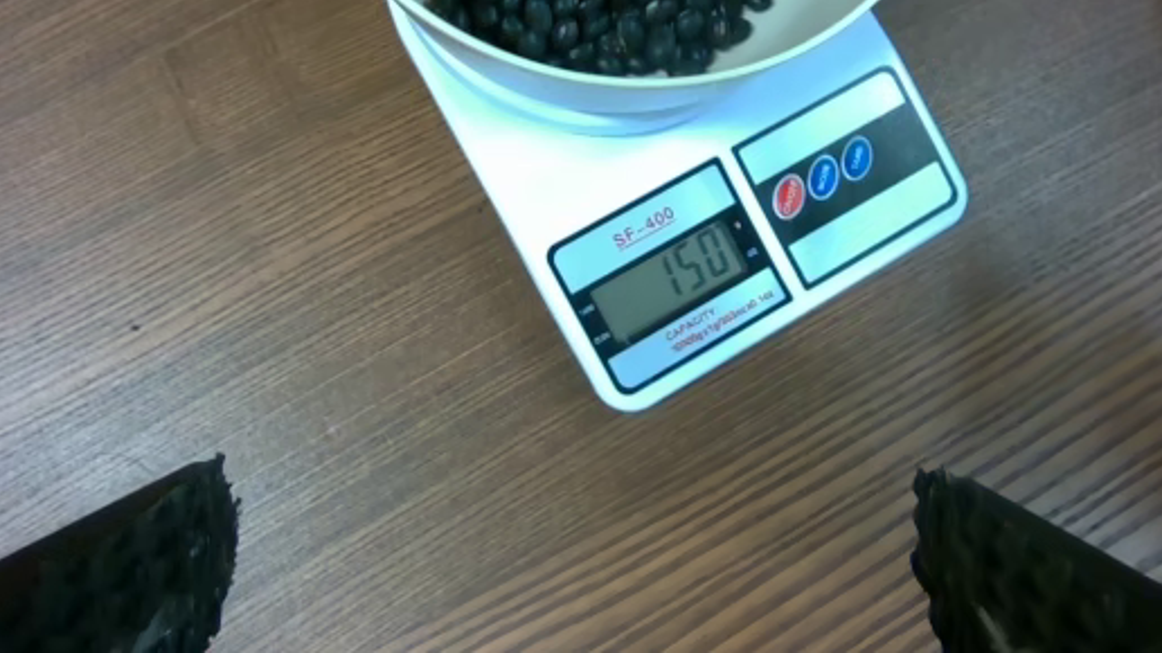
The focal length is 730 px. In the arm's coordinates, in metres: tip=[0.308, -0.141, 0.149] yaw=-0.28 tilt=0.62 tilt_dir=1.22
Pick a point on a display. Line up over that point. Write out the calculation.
Display: at (678, 284)
Going straight down, the gripper lands at: (564, 423)
Error right in the picture ≈ 0.037 m
Error up in the picture ≈ 0.047 m
Picture right, in the arm's axes = (cos(yaw), sin(yaw)) = (cos(-0.28), sin(-0.28)) = (0.961, -0.276)
Picture up, in the arm's axes = (-sin(yaw), cos(yaw)) = (0.276, 0.961)
Move = error right · picture right + error up · picture up = 0.037 · (0.961, -0.276) + 0.047 · (0.276, 0.961) = (0.049, 0.035) m
Target = tip + move = (0.308, -0.141) + (0.049, 0.035) = (0.357, -0.106) m
Length of the move = √(0.049² + 0.035²) = 0.060 m
Lined up before moving (within 0.02 m)? 0.060 ≥ 0.02, so no
